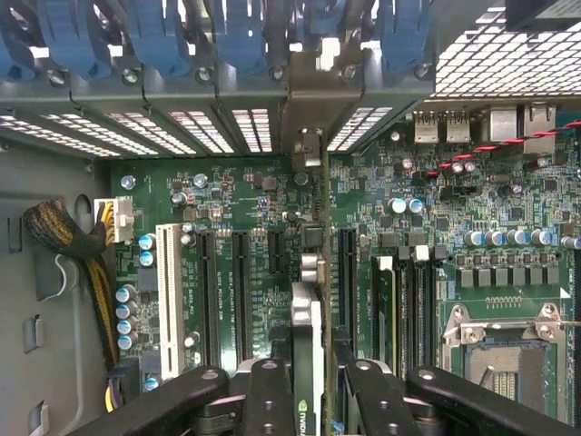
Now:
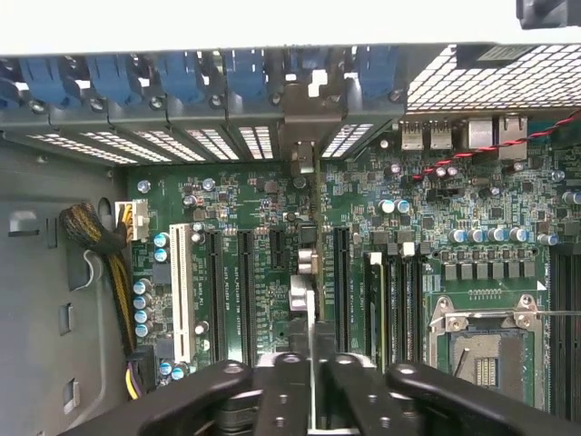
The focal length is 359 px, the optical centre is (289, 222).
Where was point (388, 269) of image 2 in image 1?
[398, 274]
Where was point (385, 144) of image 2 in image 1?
[396, 137]
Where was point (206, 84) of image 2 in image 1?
[192, 53]
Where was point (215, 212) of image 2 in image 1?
[207, 211]
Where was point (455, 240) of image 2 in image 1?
[472, 243]
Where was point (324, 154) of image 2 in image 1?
[329, 147]
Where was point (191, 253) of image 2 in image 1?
[180, 257]
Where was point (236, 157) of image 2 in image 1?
[231, 150]
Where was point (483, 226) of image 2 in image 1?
[502, 228]
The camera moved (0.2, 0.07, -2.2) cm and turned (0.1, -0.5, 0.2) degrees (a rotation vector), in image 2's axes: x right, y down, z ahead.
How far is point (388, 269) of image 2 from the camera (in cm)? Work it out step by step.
Same point in image 1: (398, 274)
Lens distortion: small
With the camera's turn undone = (398, 274) rotated by (-0.1, 0.5, -0.2) degrees = (402, 274)
Shift in x = 402 − 388 = 14 px
Pixels from centre = 402 − 289 = 113 px
Depth = (focal length × move right − pixels from centre × move ahead) ÷ shift = (359 × 0.2 − 113 × (-2.2)) ÷ 14 = (71.8 − (-248.6)) ÷ 14 = 320.4 ÷ 14 = 22.9 cm
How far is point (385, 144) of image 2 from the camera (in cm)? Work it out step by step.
Same point in image 1: (396, 137)
Lens distortion: small
With the camera's turn undone = (396, 137) rotated by (-0.1, 0.5, -0.2) degrees = (399, 137)
Shift in x = 399 − 385 = 14 px
Pixels from centre = 399 − 289 = 110 px
Depth = (focal length × move right − pixels from centre × move ahead) ÷ shift = (359 × 0.2 − 110 × (-2.2)) ÷ 14 = (71.8 − (-242)) ÷ 14 = 313.8 ÷ 14 = 22.4 cm
